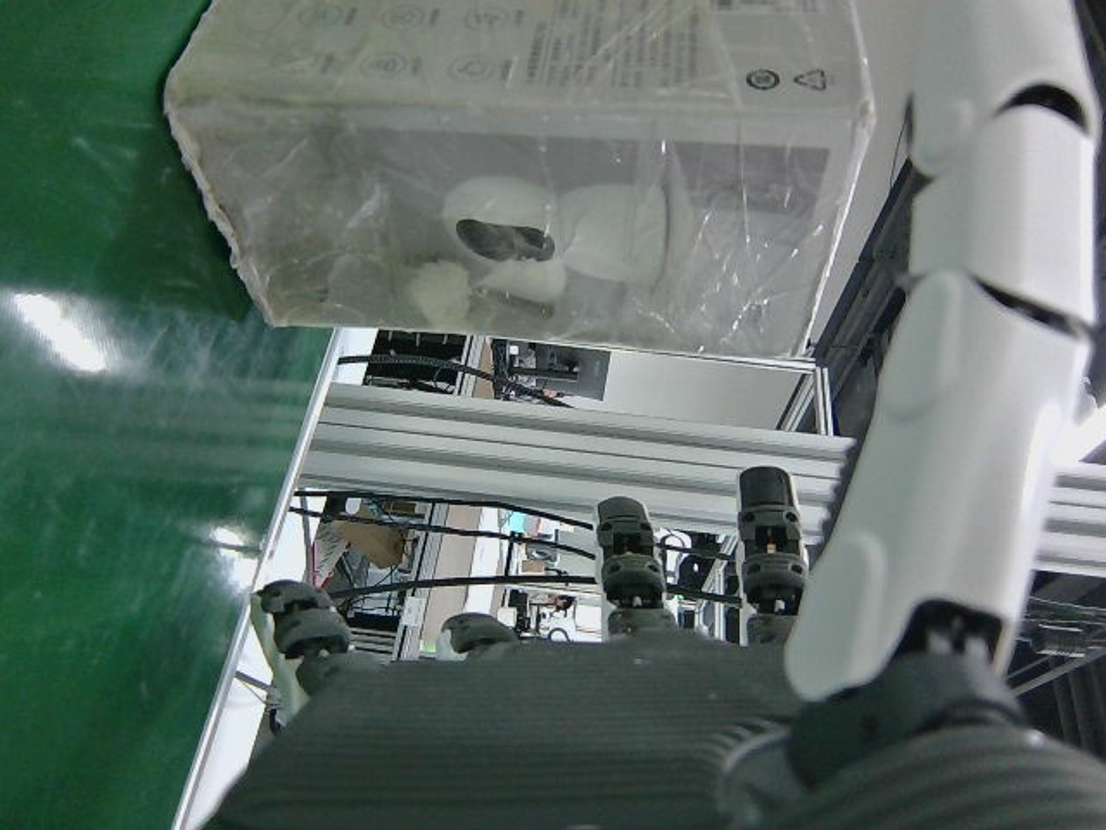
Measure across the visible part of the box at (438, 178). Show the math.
True size ≈ 14.9 cm
Edges: (196, 178), (854, 178)
Apparent size = 854 − 196 = 658 px
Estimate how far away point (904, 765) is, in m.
0.07
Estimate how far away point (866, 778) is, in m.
0.07
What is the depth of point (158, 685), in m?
0.22
